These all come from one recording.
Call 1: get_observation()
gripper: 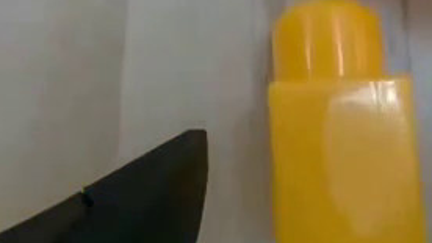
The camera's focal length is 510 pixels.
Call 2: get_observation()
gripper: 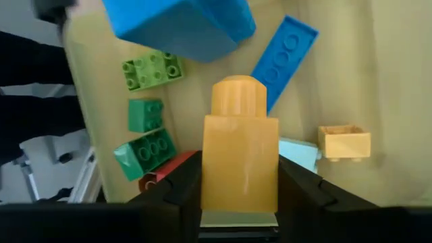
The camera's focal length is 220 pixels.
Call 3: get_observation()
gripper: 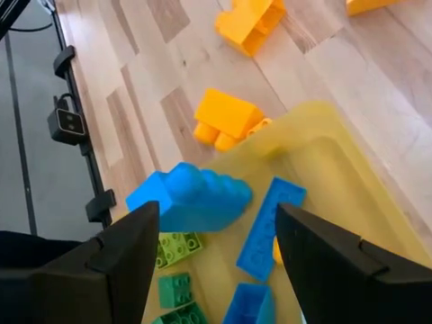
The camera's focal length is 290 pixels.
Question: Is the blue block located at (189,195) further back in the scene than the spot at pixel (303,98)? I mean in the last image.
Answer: no

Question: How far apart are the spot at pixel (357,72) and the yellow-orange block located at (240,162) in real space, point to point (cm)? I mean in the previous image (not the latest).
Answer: 16

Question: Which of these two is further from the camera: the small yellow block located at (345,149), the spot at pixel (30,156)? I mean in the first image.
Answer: spot at pixel (30,156)

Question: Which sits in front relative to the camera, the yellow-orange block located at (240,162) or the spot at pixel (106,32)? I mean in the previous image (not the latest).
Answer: yellow-orange block located at (240,162)

